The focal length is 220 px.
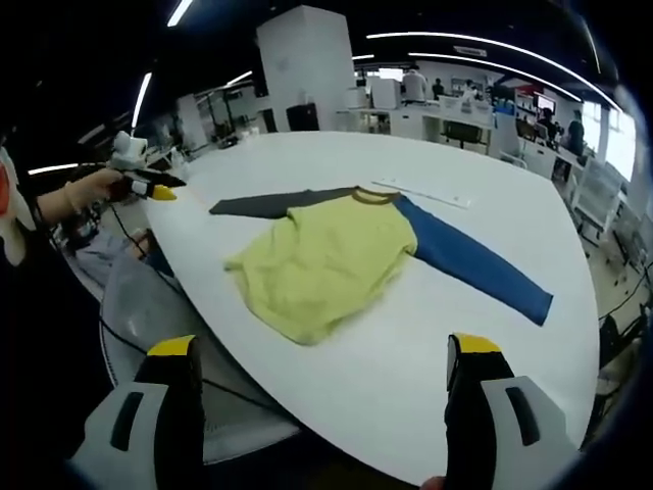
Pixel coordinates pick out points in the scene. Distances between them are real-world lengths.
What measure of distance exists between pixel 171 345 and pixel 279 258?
0.345 meters

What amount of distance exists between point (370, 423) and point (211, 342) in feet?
0.905

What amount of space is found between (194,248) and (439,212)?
25.09 inches

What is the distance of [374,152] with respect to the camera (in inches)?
33.38

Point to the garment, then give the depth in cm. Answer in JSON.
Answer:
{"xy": [337, 260], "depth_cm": 39.6}

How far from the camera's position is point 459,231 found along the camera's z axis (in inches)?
16.06

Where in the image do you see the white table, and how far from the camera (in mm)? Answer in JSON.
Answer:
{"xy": [480, 194], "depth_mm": 513}

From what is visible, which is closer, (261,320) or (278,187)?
(261,320)

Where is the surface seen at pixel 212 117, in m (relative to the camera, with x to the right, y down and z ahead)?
(-3.096, -3.560, 4.716)

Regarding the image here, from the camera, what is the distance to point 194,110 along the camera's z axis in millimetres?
4270

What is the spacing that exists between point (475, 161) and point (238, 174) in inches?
41.80

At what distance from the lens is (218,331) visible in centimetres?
31.3

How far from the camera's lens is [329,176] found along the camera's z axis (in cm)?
70.7

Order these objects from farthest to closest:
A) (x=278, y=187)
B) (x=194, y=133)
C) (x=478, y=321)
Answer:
1. (x=194, y=133)
2. (x=278, y=187)
3. (x=478, y=321)

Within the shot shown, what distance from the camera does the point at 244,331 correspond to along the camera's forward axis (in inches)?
12.26

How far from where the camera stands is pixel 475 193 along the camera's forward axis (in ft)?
1.709

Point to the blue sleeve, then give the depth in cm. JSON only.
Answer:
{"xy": [474, 267], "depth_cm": 32.7}

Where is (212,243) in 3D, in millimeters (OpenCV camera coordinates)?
(-287, -4, 510)

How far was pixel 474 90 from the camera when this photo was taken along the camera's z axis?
3.448 m

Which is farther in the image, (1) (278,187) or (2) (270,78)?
(2) (270,78)
